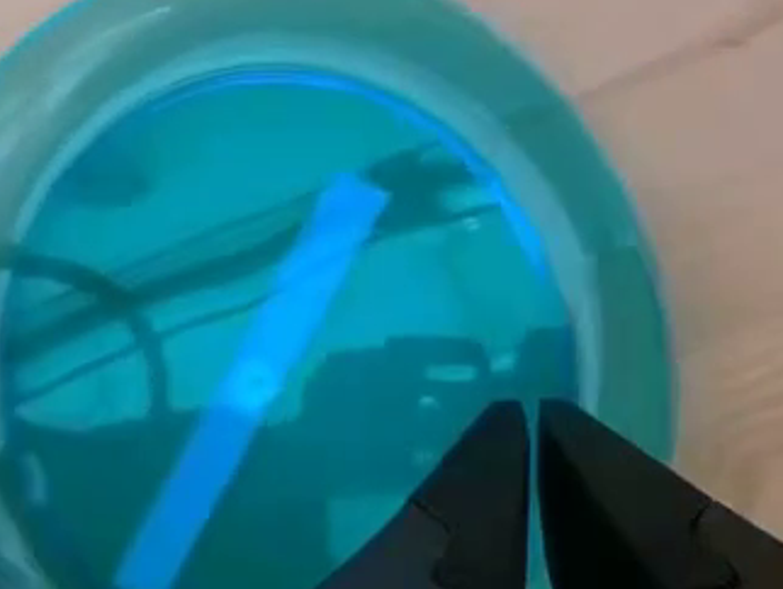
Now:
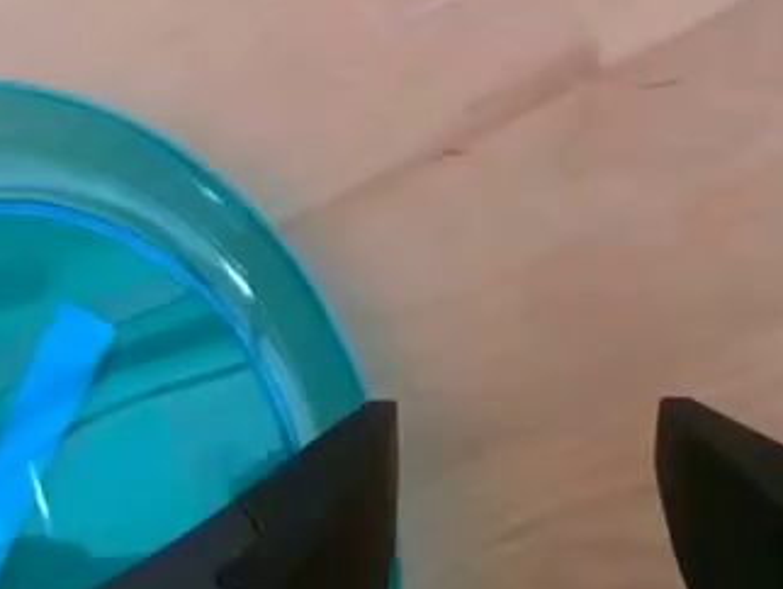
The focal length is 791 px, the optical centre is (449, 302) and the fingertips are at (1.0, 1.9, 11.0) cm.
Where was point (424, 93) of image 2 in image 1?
out of view
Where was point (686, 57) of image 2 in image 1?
out of view
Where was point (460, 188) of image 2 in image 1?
[740, 76]
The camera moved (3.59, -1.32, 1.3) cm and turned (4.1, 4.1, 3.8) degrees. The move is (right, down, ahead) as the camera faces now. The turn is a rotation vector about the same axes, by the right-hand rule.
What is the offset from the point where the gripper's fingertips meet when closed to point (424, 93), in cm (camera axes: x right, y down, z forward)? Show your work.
Match in image 1: out of view, so can't triangulate
Depth: about 13.0 cm
Right of the camera = (x - centre x) * depth / focal length = (424 - 449) * 13.0 / 791 = -0.4 cm
Down from the camera = (y - centre y) * depth / focal length = (93 - 302) * 13.0 / 791 = -3.4 cm
From the fingertips = (right, down, depth) - fingertips = (-0.4, -3.4, 13.0) - (1.0, 1.9, 11.0) = (-1.4, -5.3, 2.0) cm
Would the fingertips close on that exact spot? no
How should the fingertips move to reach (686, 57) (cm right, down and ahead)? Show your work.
Match in image 1: out of view, so can't triangulate
Depth: about 12.3 cm
Right of the camera = (x - centre x) * depth / focal length = (686 - 449) * 12.3 / 791 = 3.7 cm
Down from the camera = (y - centre y) * depth / focal length = (57 - 302) * 12.3 / 791 = -3.8 cm
From the fingertips = (right, down, depth) - fingertips = (3.7, -3.8, 12.3) - (1.0, 1.9, 11.0) = (2.7, -5.7, 1.3) cm
Would the fingertips close on that exact spot? no
